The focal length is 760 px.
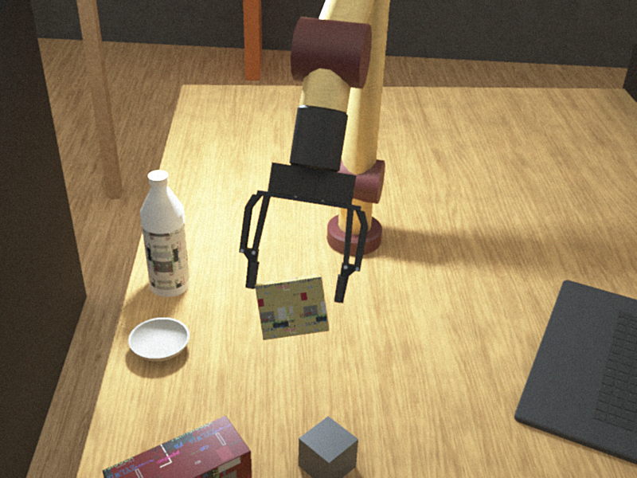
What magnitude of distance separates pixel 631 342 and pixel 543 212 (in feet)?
1.313

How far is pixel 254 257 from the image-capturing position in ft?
3.154

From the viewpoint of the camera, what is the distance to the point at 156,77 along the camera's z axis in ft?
12.596

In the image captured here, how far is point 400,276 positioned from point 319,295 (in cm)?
42.5

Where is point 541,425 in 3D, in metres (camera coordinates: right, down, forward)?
(0.312, 0.260, 1.070)

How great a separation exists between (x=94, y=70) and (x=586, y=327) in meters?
1.949

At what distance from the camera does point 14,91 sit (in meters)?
1.775

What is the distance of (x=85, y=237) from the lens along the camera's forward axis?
8.810ft

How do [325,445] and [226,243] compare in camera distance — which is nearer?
[325,445]

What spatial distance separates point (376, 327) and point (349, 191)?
363 millimetres

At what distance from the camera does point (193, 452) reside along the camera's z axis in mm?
904

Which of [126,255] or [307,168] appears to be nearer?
[307,168]

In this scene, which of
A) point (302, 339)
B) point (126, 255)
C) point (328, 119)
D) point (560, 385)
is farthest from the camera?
point (126, 255)

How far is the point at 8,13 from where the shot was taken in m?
1.734

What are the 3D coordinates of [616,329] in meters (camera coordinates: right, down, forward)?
(0.483, 0.146, 1.238)

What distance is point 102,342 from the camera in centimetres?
225.2

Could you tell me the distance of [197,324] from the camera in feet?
4.070
